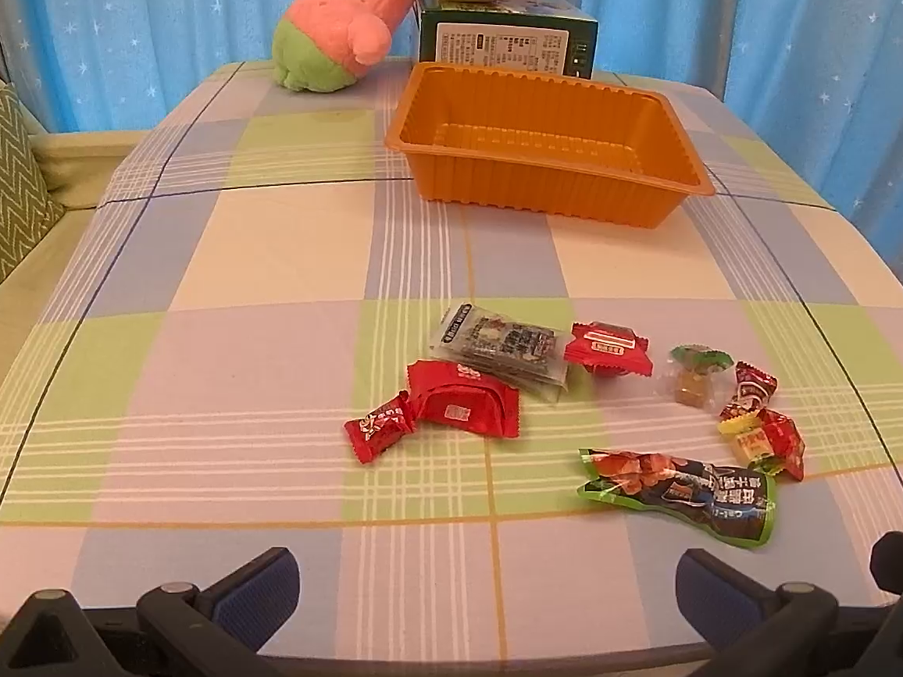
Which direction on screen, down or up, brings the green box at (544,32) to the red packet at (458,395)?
down
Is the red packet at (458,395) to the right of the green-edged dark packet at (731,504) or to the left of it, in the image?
left
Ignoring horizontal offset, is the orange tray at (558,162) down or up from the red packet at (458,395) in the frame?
up
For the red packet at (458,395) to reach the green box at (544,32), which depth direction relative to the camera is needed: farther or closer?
farther
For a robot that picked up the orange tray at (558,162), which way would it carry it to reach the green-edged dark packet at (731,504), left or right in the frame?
right
